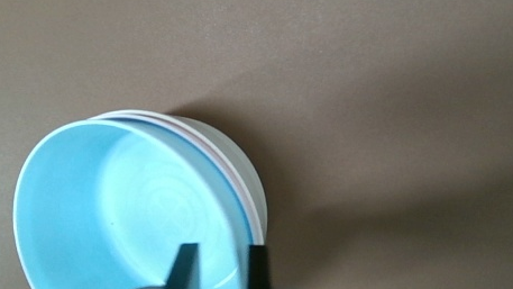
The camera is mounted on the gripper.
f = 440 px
Q1. In tool terms, how much left/right and up/down until the tool tip points at the blue bowl at pixel 113,192 (centimeters)?
A1. Adjust 6.3 centimetres to the left and 0.9 centimetres up.

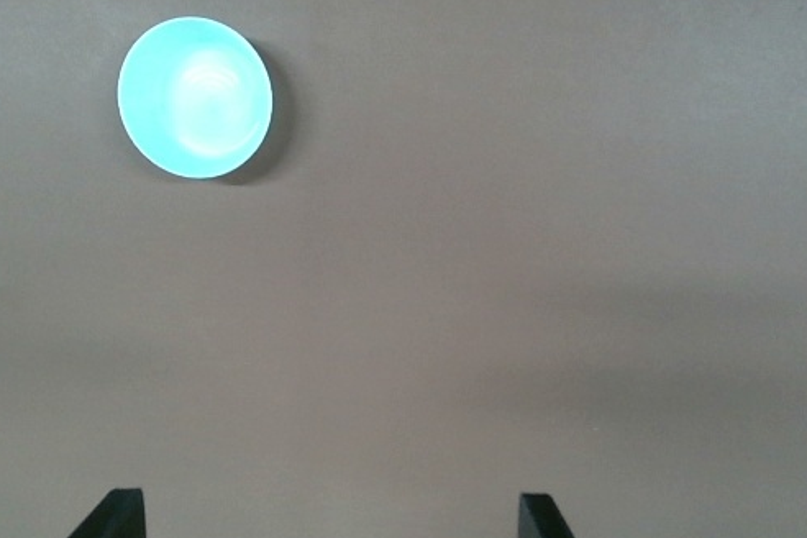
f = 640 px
Q2. In tool terms, how much left/right and up/down until the tool tip points at the blue bowl at pixel 196,94 (centimeters)?
A2. Adjust 13.5 centimetres to the left and 16.6 centimetres up.

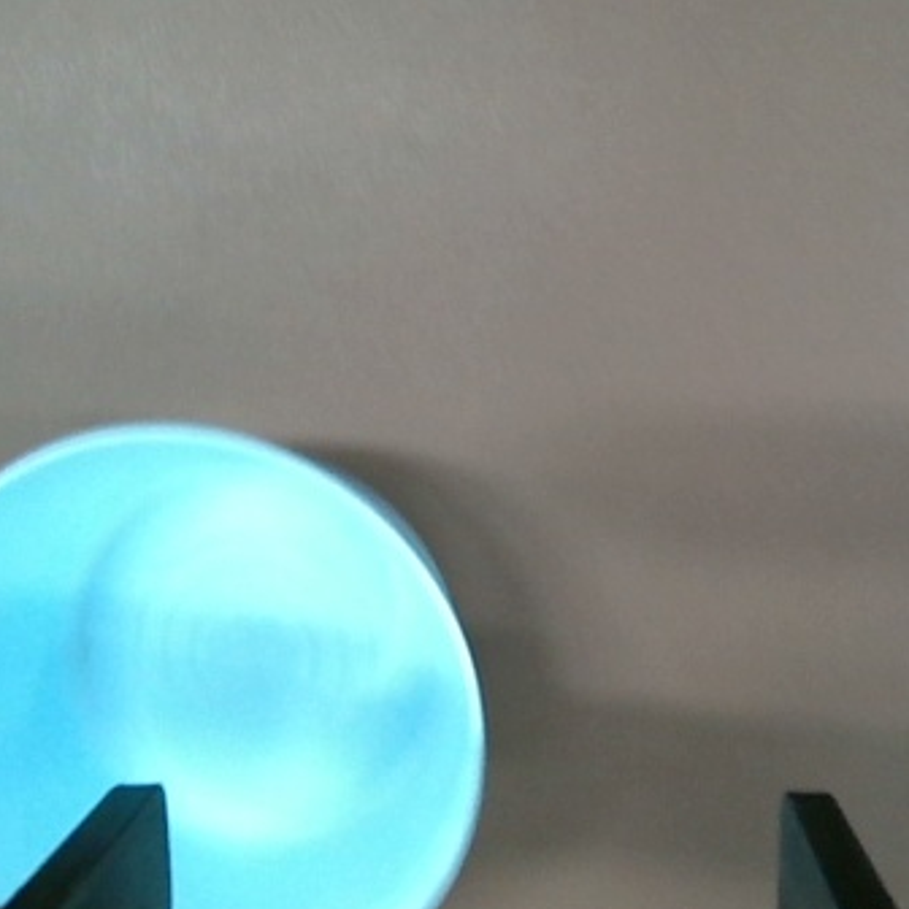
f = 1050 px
Q3. In tool terms, how much left/right and up/down until the tool tip points at the blue bowl at pixel 177,607 (centimeters)?
A3. Adjust 7.3 centimetres to the left and 1.3 centimetres up.

